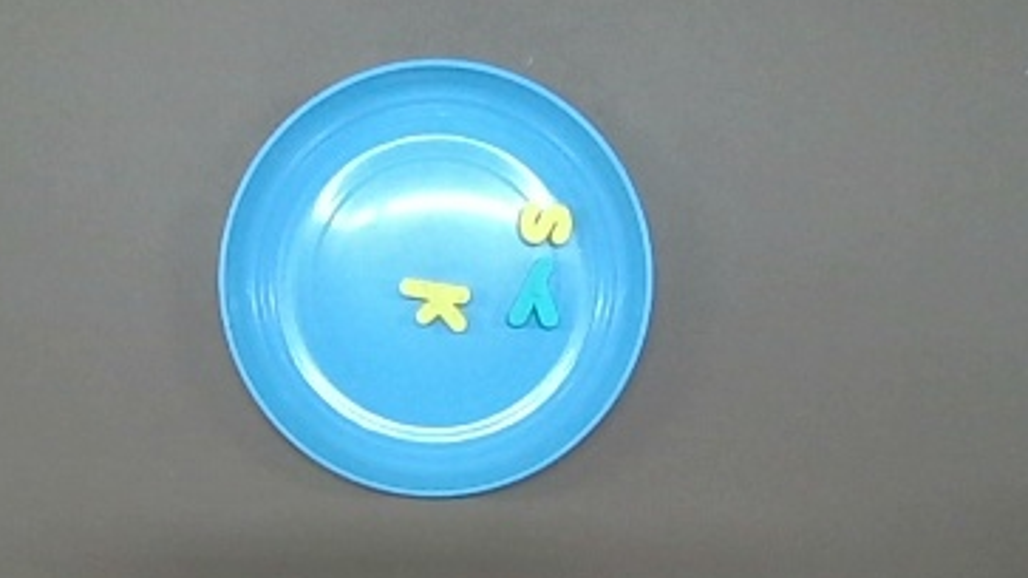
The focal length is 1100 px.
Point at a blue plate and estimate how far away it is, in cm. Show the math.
Location: (378, 364)
Edges: (436, 60), (436, 497)
Apparent size = 497 − 60 = 437 px
True size ≈ 19.8 cm
Distance from the camera = focal length × true size / apparent size = 1100 × 19.8 / 437 = 49.8 cm
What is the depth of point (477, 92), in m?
0.495
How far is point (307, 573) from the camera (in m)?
0.541
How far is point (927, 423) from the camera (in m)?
0.524
